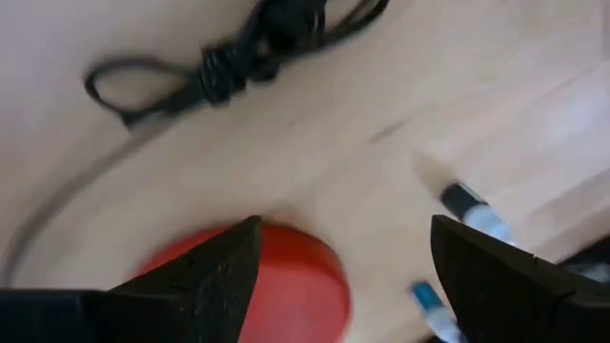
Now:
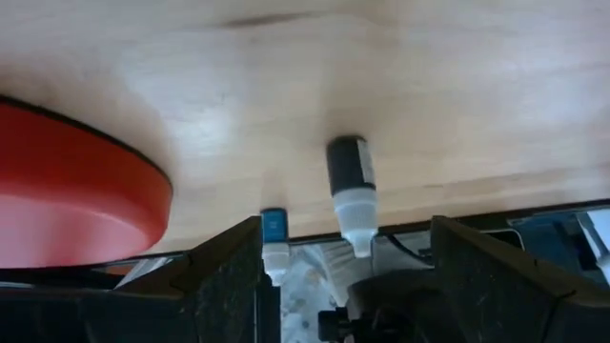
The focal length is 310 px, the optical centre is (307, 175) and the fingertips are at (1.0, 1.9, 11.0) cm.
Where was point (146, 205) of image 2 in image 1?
[326, 267]
